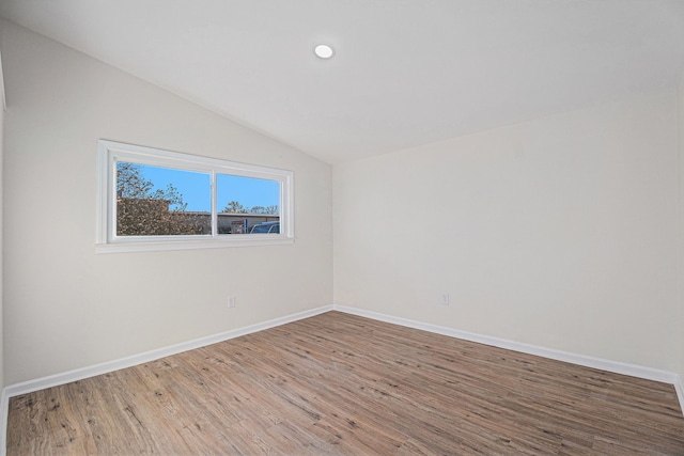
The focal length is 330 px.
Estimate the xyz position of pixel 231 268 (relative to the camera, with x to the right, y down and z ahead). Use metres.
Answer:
(-1.22, 0.45, 3.61)

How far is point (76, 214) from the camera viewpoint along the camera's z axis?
103 inches

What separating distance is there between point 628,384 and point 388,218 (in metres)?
2.64

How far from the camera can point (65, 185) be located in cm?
256

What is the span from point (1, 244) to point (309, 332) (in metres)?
2.70

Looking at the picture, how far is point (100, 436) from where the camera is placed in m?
1.88

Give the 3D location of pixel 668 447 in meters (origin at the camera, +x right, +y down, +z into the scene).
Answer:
(1.73, 1.16, 1.72)

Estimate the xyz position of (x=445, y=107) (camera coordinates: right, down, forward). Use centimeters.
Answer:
(91, -107, 289)

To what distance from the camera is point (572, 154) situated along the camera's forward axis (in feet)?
9.17

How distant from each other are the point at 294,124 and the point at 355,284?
7.41 ft

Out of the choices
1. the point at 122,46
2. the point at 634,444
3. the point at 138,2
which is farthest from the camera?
the point at 122,46

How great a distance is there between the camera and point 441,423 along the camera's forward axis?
1.96 metres

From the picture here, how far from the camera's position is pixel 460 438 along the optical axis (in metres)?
1.82

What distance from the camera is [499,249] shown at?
10.5 feet

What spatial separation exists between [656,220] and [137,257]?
4.25m

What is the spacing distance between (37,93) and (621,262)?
15.4 ft

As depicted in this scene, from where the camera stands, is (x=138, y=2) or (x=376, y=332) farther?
(x=376, y=332)

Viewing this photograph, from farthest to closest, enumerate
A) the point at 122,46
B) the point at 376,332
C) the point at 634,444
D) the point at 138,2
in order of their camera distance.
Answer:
the point at 376,332
the point at 122,46
the point at 138,2
the point at 634,444

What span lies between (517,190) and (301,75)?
223 cm

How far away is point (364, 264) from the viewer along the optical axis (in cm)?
439

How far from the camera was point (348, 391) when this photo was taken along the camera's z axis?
7.77ft

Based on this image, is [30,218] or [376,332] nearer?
[30,218]
